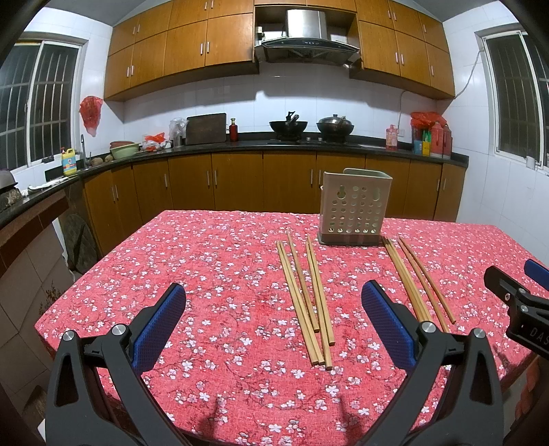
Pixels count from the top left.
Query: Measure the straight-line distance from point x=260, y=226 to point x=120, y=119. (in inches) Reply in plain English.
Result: Point x=120, y=119 lies at a distance from point x=260, y=226 of about 96.6 in.
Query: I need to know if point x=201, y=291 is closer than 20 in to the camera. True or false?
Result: True.
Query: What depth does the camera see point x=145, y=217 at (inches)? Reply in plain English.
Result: The distance between the lens and point x=145, y=217 is 64.7 in.
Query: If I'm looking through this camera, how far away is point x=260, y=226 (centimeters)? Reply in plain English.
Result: The camera is separated from point x=260, y=226 by 48.0 cm.
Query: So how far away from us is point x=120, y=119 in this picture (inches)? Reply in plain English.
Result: From the viewpoint of this photo, point x=120, y=119 is 68.4 in away.
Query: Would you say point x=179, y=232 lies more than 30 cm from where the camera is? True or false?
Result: True.
